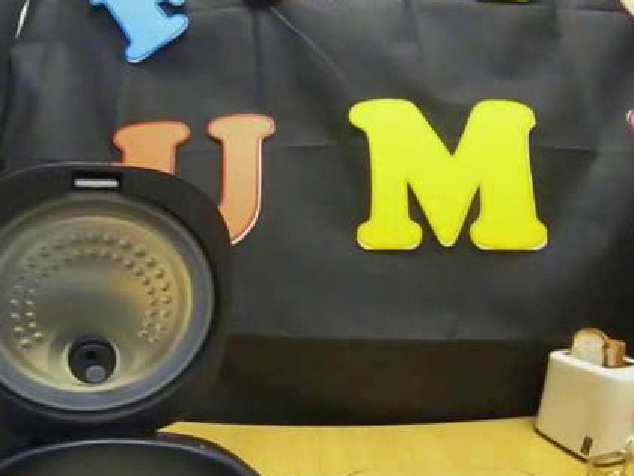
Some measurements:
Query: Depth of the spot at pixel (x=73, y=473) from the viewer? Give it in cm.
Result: 29
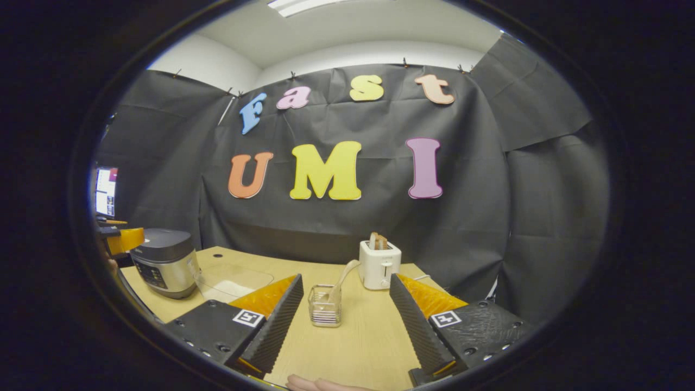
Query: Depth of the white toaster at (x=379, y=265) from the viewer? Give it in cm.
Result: 54
